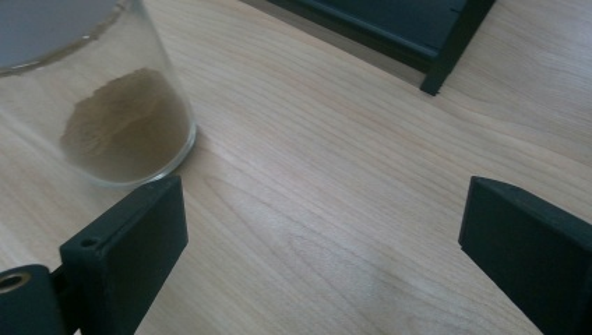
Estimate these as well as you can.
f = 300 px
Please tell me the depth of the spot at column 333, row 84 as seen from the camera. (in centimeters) 18.9 cm
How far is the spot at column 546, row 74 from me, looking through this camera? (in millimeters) 188 mm
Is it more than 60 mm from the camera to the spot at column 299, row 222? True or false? True
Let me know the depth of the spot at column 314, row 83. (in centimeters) 19.0 cm
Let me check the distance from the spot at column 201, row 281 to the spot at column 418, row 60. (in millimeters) 170 mm
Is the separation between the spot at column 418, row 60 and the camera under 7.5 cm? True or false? False
